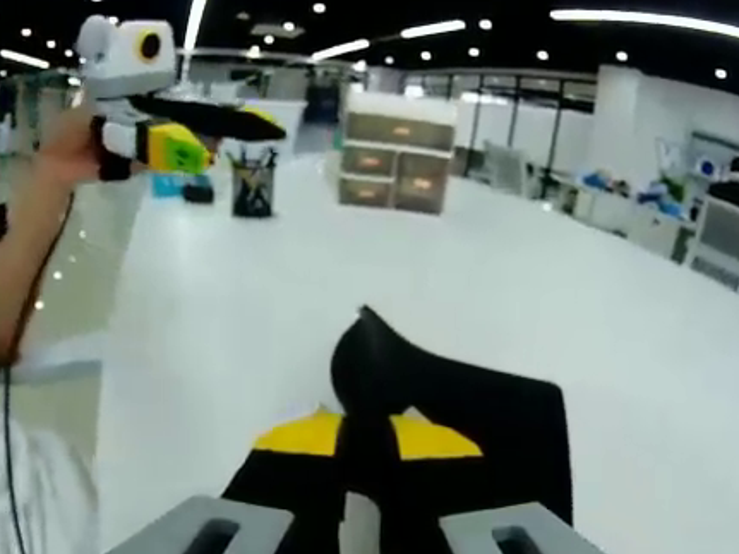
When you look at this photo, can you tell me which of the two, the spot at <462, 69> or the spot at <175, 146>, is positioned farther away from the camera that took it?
the spot at <462, 69>

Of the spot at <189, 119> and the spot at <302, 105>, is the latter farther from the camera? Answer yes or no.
yes

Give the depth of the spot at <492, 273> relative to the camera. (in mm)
516 millimeters

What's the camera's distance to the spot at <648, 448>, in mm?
209 millimeters

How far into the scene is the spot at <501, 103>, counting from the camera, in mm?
5619 millimeters

